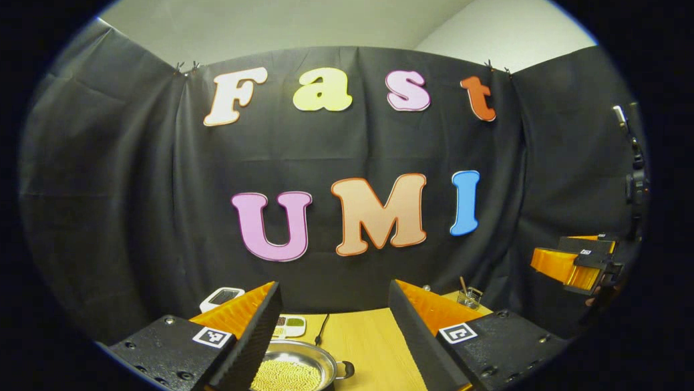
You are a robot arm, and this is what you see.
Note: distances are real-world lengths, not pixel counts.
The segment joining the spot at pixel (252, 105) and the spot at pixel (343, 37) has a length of 683 mm.
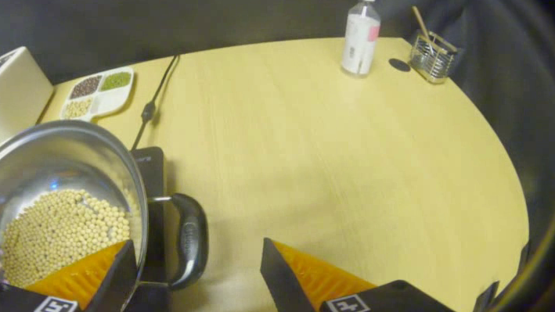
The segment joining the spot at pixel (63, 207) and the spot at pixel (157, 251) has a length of 135 mm.
